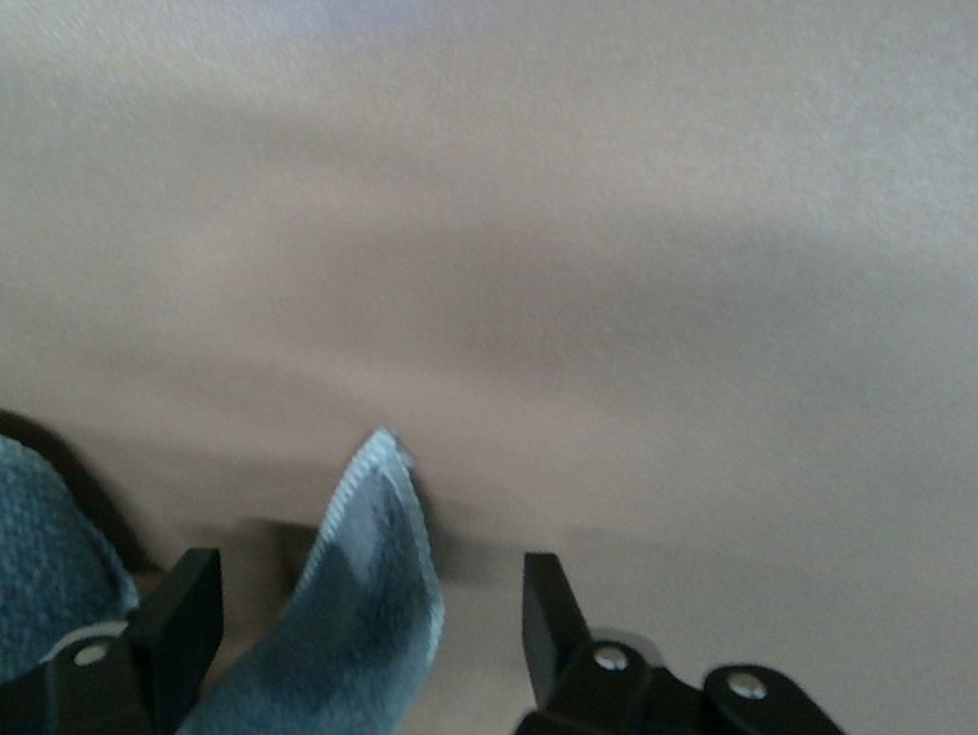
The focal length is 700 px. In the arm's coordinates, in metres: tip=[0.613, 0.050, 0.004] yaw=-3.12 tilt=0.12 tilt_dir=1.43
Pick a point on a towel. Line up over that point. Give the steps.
Towel: at (378, 569)
Where the gripper would land: (377, 580)
Gap right in the image ≈ 0.000 m
Gap up in the image ≈ 0.005 m
Image right, in the arm's axes = (cos(yaw), sin(yaw)) = (cos(-3.12), sin(-3.12)) = (-1.000, -0.022)
Image up, in the arm's axes = (-sin(yaw), cos(yaw)) = (0.022, -1.000)
Move = gap right × image right + gap up × image up = 0.000 × (-1.000, -0.022) + 0.005 × (0.022, -1.000) = (0.000, -0.005) m
Target = tip + move = (0.613, 0.050) + (0.000, -0.005) = (0.613, 0.045) m
Length of the move = √(0.000² + (-0.005)²) = 0.005 m
Lined up before moving (within 0.02 m)? 0.005 < 0.02, so yes
